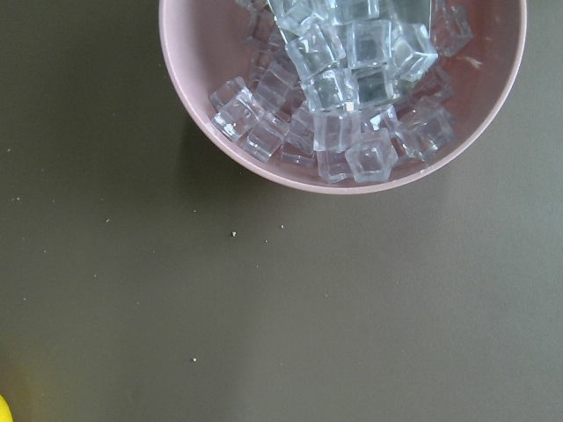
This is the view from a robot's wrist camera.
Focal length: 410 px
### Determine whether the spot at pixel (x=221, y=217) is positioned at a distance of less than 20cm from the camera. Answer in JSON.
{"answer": false}

